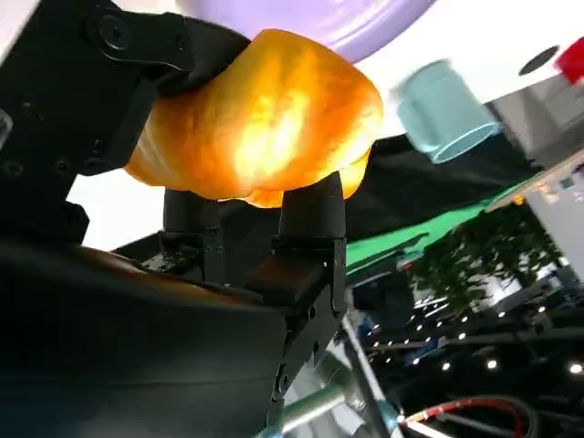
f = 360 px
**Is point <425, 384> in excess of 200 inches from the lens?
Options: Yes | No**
No

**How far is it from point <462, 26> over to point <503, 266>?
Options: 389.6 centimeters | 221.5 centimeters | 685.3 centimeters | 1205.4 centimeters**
389.6 centimeters

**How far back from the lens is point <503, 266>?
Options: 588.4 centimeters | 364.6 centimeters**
364.6 centimeters

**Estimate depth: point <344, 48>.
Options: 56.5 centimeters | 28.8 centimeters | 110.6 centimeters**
28.8 centimeters

